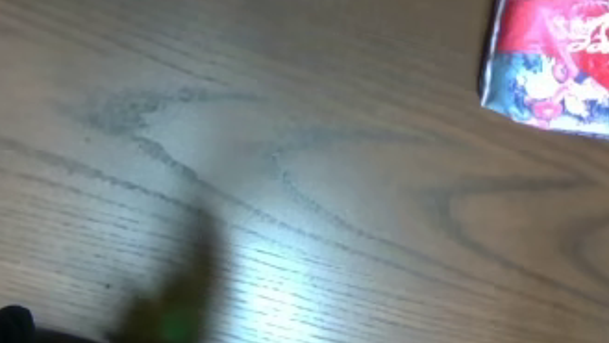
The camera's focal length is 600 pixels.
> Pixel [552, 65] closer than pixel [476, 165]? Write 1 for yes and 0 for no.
1
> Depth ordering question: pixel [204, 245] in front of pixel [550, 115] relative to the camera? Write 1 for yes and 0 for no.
0
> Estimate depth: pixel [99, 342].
0.405 m
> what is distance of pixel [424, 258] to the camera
0.399 m
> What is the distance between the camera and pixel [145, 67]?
0.351 m
